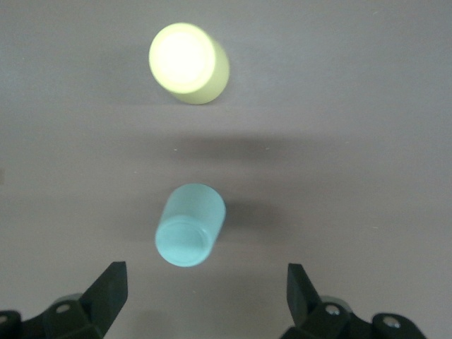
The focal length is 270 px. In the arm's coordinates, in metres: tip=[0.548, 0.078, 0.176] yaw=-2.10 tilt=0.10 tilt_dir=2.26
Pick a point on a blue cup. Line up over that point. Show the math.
Blue cup: pixel (193, 215)
Going straight down, the gripper lands at: (222, 188)
Error right in the image ≈ -0.024 m
Error up in the image ≈ -0.004 m
Image right, in the arm's axes = (cos(yaw), sin(yaw)) = (cos(-2.10), sin(-2.10)) = (-0.505, -0.863)
Image up, in the arm's axes = (-sin(yaw), cos(yaw)) = (0.863, -0.505)
Move = error right * image right + error up * image up = -0.024 * (-0.505, -0.863) + (-0.004) * (0.863, -0.505) = (0.009, 0.023) m
Target = tip + move = (0.548, 0.078) + (0.009, 0.023) = (0.557, 0.101) m
Length of the move = sqrt(0.009^2 + 0.023^2) = 0.025 m
Lined up before the move (within 0.02 m)? 0.025 >= 0.02, so no
